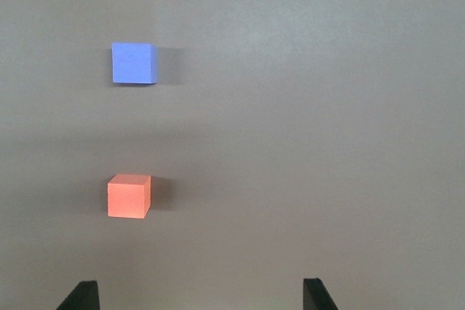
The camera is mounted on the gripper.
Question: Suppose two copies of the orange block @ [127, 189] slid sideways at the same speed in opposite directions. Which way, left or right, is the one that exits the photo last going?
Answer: right

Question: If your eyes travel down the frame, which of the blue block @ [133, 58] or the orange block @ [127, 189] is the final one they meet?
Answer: the orange block

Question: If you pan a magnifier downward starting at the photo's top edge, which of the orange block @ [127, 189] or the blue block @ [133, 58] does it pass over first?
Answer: the blue block

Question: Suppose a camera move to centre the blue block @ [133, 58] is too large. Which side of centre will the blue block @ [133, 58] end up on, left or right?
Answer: right

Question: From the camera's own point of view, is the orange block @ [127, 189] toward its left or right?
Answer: left

